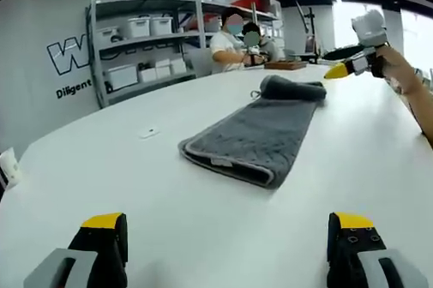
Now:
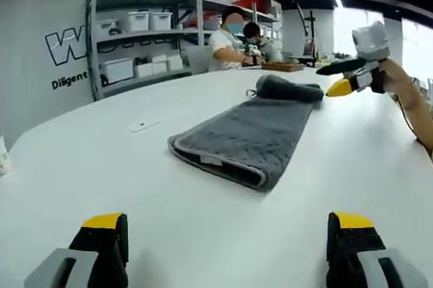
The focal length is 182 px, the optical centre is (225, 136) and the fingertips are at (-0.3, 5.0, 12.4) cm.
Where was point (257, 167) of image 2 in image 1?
[265, 166]
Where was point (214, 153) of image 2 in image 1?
[224, 155]
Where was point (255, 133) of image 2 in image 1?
[262, 134]
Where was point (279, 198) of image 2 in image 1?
[286, 196]
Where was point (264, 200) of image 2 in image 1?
[272, 198]
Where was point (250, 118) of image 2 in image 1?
[256, 121]
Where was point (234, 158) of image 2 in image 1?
[243, 159]
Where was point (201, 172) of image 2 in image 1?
[213, 174]
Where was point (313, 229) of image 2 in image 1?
[316, 228]
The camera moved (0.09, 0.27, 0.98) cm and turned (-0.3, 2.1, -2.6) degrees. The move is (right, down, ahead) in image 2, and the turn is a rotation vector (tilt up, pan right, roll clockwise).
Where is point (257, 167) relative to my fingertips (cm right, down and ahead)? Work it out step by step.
Match in image 1: (265, 166)
Lens distortion: small
With the camera's turn undone = (265, 166) rotated by (0.3, -2.1, 2.6) degrees = (257, 166)
Parallax in y = 166 − 167 = -1 px, too small to triangulate
Estimated depth ≈ 18.9 cm
Right of the camera = (x − centre x) × depth ÷ focal length = (257 − 225) × 18.9 ÷ 182 = 3.3 cm
Down from the camera = (y − centre y) × depth ÷ focal length = (167 − 136) × 18.9 ÷ 182 = 3.2 cm
From the fingertips = (right, down, depth) − fingertips = (3.3, 3.2, 18.9) − (-0.3, 5.0, 12.4) = (3.6, -1.8, 6.5) cm
Would closing now pinch that exact spot? no
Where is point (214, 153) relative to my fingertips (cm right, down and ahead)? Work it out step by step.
Match in image 1: (224, 155)
Lens distortion: small
With the camera's turn undone = (224, 155) rotated by (0.3, -2.1, 2.6) degrees = (216, 154)
Parallax in x = 216 − 214 = 2 px, too small to triangulate
Estimated depth ≈ 22.9 cm
Right of the camera = (x − centre x) × depth ÷ focal length = (214 − 225) × 22.9 ÷ 182 = -1.4 cm
Down from the camera = (y − centre y) × depth ÷ focal length = (153 − 136) × 22.9 ÷ 182 = 2.1 cm
From the fingertips = (right, down, depth) − fingertips = (-1.4, 2.1, 22.9) − (-0.3, 5.0, 12.4) = (-1.1, -2.9, 10.5) cm
Would closing now pinch that exact spot? no
